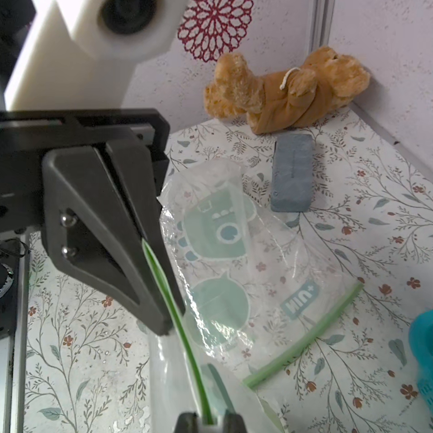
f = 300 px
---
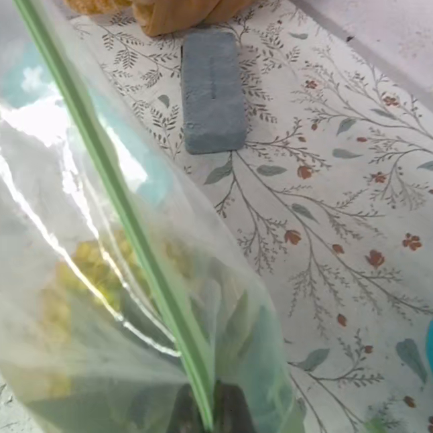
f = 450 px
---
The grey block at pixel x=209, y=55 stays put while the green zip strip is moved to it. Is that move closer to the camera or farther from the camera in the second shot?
Farther.
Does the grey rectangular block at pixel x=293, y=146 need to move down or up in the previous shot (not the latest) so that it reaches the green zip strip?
Down.
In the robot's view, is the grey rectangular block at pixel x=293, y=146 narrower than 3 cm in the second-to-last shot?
No.
